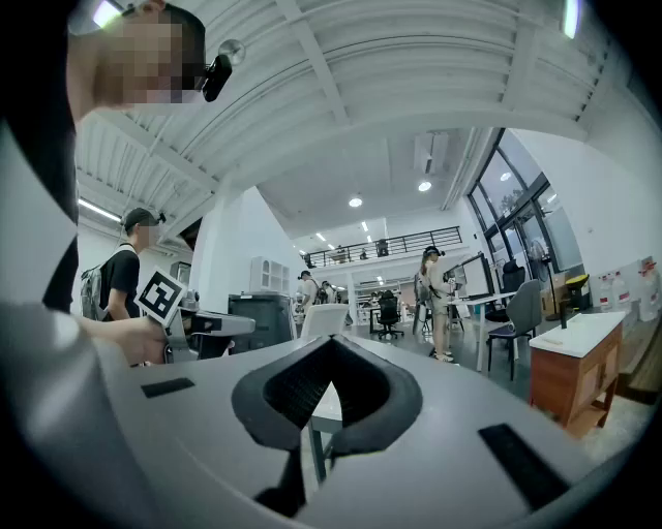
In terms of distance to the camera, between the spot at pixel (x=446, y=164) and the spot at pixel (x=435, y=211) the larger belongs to the spot at pixel (x=435, y=211).
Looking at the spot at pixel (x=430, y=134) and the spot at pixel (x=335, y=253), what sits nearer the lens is the spot at pixel (x=430, y=134).
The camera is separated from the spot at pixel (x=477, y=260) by 4.5 ft.
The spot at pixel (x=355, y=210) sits 22.6 ft from the camera.
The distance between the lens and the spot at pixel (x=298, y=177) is 16.3 ft.
